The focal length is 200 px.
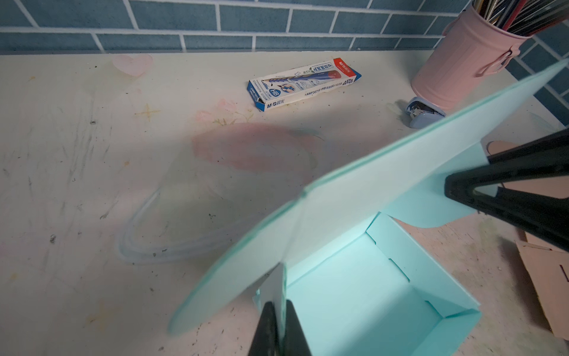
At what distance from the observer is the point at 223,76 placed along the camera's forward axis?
0.318 m

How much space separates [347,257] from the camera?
22.0cm

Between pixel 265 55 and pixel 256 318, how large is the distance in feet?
1.240

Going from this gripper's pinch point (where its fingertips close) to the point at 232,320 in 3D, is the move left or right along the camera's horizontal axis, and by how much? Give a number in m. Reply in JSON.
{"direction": "left", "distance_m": 0.040}

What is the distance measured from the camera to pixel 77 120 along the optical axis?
0.808ft

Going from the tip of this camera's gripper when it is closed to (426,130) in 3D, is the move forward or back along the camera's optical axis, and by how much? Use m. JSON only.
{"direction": "back", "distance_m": 0.020}

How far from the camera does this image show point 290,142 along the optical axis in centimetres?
28.3

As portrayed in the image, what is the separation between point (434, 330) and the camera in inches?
7.49

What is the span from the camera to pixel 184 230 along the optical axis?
0.210m

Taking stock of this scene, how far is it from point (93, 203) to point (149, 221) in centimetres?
6.1

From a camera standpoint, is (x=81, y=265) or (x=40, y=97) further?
(x=40, y=97)

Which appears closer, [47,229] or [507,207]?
[507,207]

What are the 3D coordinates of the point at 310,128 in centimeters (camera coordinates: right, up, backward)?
(5.1, 9.1, -30.0)

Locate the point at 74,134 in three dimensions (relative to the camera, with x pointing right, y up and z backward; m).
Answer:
(-0.241, 0.068, -0.238)

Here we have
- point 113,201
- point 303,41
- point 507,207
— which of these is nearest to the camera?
point 507,207

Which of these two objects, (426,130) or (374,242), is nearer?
(426,130)

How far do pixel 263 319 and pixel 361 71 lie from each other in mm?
436

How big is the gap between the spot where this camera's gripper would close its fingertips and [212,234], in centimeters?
13.8

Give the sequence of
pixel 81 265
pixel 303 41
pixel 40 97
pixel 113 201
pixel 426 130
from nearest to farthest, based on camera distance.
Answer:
pixel 426 130
pixel 81 265
pixel 113 201
pixel 40 97
pixel 303 41

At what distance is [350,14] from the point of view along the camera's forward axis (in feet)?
1.269

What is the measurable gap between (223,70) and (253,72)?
5.0 centimetres

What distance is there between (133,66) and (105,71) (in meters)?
0.036

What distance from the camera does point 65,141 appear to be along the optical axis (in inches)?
9.14

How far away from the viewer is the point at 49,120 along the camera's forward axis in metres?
0.241

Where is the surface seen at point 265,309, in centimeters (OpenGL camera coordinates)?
(-0.5, -4.7, -8.7)

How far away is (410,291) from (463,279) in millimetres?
86

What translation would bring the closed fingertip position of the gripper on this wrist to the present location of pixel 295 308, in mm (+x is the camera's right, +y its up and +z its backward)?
(18, -49, -94)
